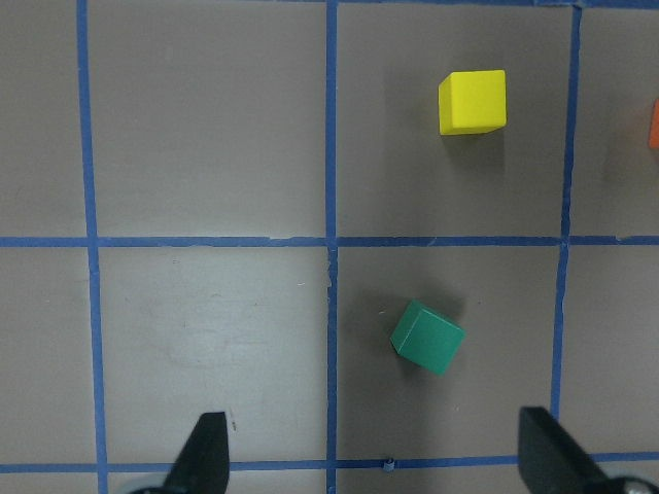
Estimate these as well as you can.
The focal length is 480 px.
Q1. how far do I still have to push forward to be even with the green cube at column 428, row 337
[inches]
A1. Looks like 11.2 in.

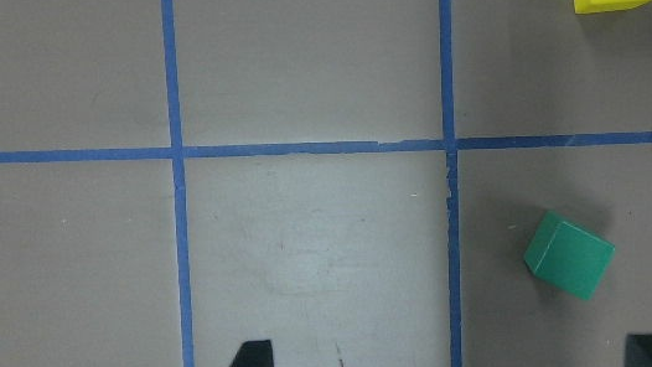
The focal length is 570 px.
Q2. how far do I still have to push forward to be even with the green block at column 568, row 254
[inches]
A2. Looks like 11.3 in.

